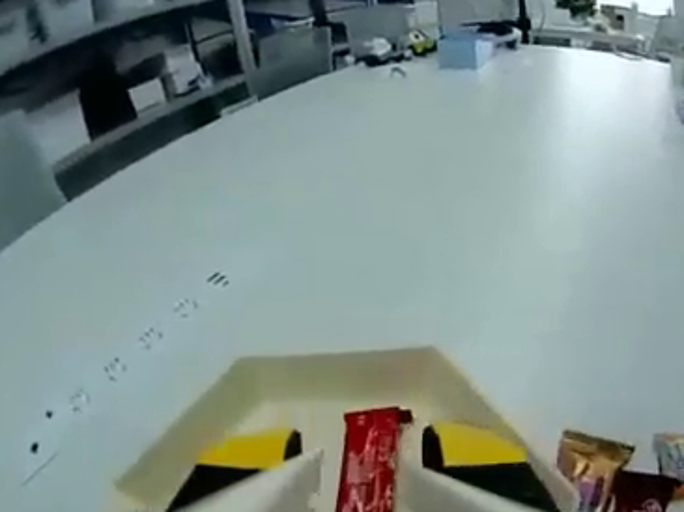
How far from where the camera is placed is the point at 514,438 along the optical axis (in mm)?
152

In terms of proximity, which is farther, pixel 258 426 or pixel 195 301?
pixel 195 301

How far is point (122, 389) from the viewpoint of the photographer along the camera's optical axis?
0.254 m

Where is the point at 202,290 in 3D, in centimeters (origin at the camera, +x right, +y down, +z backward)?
(-12.6, 3.1, -34.2)

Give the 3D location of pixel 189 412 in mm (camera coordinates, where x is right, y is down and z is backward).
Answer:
(-84, 86, -194)

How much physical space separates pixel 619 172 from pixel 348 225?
33.8 centimetres

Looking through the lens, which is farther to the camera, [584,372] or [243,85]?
[243,85]

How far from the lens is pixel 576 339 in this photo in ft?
0.728

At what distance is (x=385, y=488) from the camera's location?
15.8 centimetres

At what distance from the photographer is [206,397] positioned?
0.202 m

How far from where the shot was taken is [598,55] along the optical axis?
1141 millimetres

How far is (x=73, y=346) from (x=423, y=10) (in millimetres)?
4677

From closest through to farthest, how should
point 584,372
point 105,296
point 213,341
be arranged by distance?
point 584,372 < point 213,341 < point 105,296

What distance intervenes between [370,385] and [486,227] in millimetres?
202

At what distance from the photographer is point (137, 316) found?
12.86 inches

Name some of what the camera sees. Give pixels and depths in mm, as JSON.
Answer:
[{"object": "white table", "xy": [535, 234], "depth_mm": 321}]

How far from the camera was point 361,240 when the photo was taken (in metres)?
0.364

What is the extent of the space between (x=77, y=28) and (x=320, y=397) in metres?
1.974
